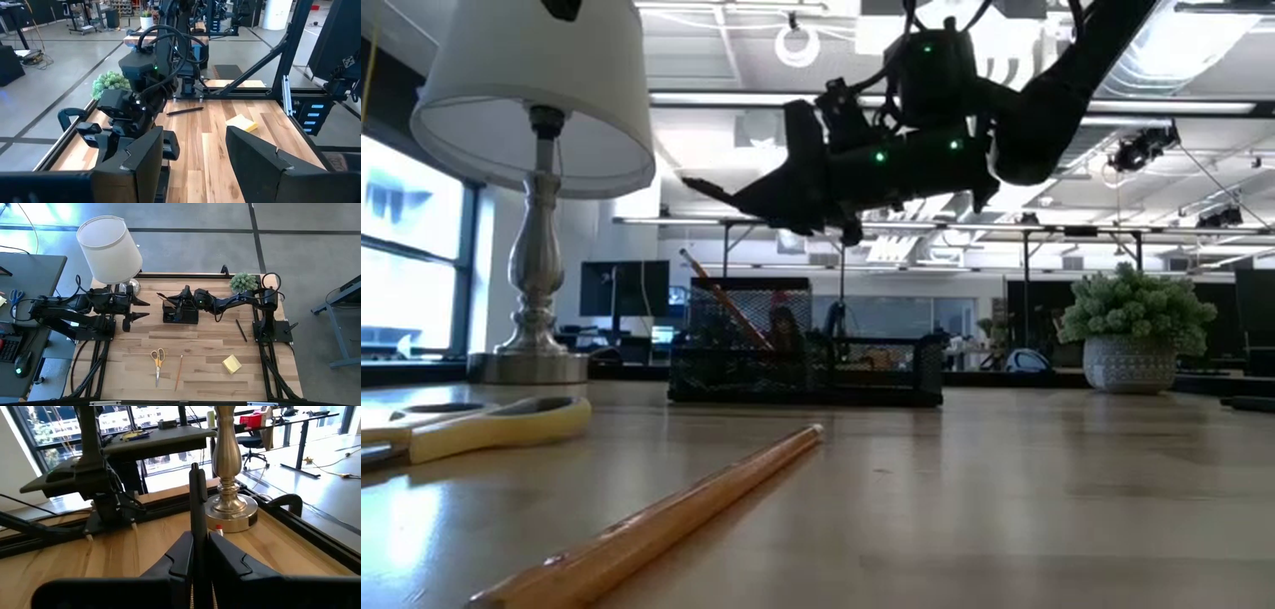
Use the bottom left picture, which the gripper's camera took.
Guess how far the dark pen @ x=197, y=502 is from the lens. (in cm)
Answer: Its depth is about 11.3 cm.
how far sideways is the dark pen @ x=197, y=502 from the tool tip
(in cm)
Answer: Around 0.2 cm to the left.
